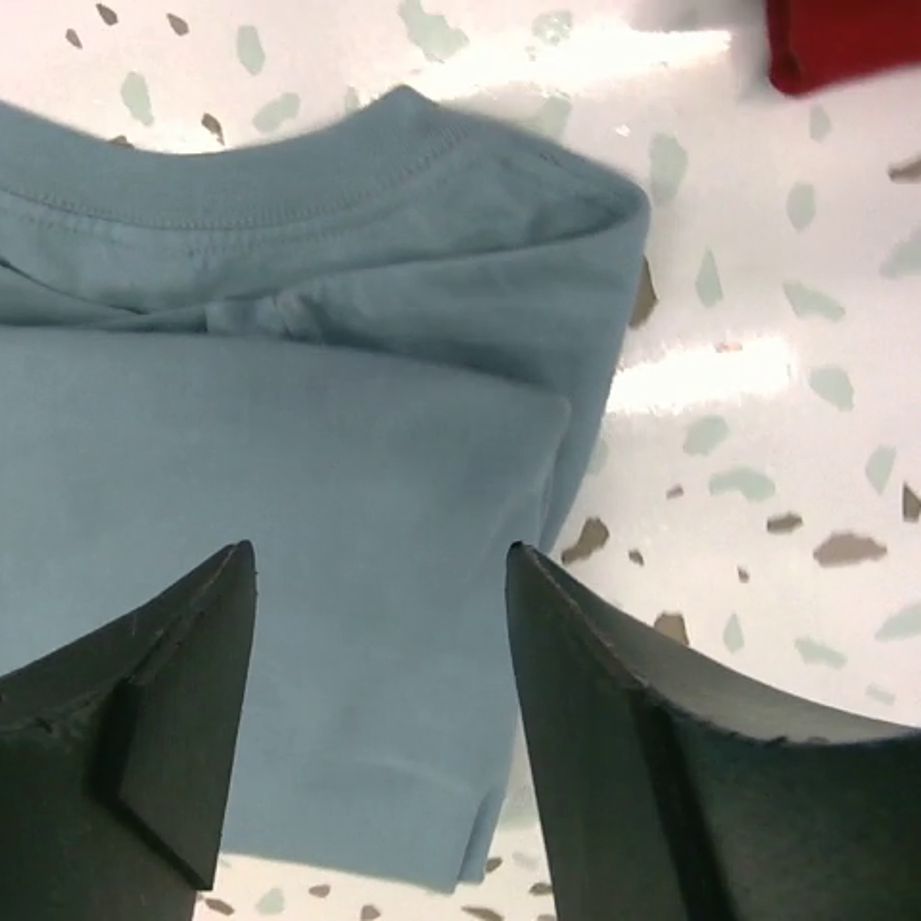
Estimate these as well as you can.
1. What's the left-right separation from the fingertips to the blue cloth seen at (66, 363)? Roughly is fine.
That's 4 in left.
